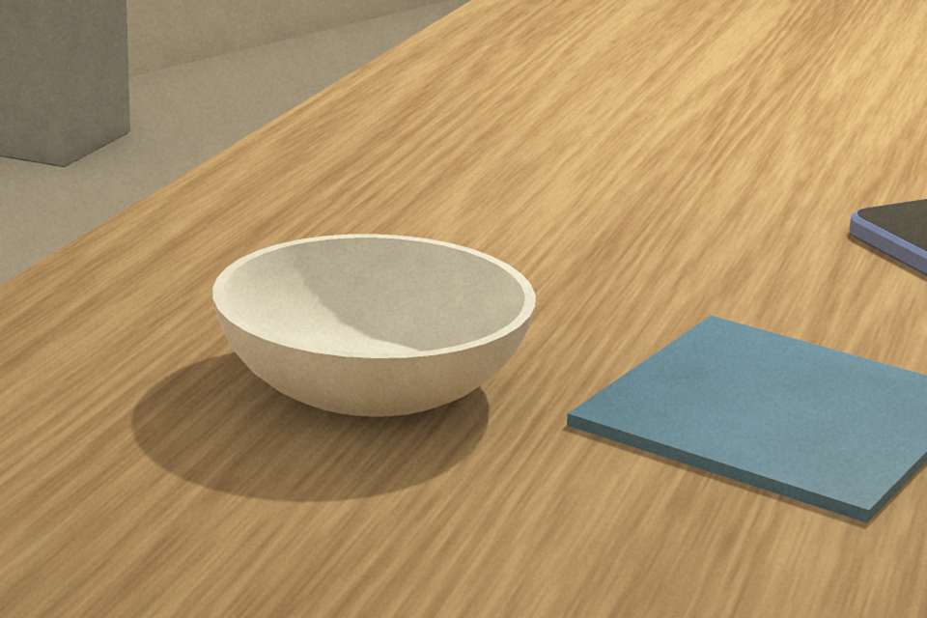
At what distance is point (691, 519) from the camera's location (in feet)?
1.53

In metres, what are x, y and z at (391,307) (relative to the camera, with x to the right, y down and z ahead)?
(-0.022, 0.000, 0.556)

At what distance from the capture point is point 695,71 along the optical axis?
85.8 cm

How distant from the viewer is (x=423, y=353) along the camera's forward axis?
0.48m

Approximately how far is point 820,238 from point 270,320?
22.1 cm

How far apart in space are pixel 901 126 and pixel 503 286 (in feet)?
1.04

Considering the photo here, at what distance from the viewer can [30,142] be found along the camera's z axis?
3055 millimetres

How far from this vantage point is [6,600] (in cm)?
41.7

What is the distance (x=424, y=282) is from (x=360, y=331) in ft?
0.08

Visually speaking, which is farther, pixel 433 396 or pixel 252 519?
pixel 433 396

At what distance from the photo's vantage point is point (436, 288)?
1.821 ft

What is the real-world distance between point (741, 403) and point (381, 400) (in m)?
0.11

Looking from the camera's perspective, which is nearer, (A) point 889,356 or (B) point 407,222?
(A) point 889,356

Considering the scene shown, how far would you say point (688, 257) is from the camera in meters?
0.64

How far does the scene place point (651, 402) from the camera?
51.8 centimetres

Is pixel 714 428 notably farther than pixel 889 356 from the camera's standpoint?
No

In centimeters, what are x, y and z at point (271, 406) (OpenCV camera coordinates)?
(-5.4, 2.7, 51.4)

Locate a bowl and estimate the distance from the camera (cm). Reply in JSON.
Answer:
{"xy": [373, 317], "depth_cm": 55.5}
